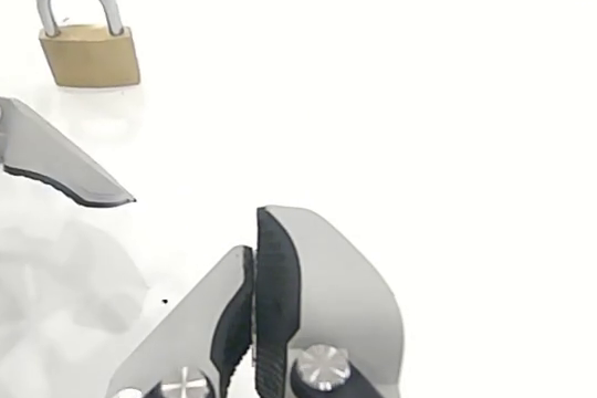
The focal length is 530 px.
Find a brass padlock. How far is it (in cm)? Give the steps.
Position in the image: (85, 52)
Edge pixels: (40, 40), (122, 23)
Apparent size = sqrt((122 - 40)^2 + (40 - 23)^2) = 84 px
Physical size ≈ 4.2 cm
Distance from the camera = focal length * physical size / apparent size = 530 * 4.2 / 84 = 26.5 cm
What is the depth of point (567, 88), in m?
0.27
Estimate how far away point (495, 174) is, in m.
0.25
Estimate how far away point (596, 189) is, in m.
0.24
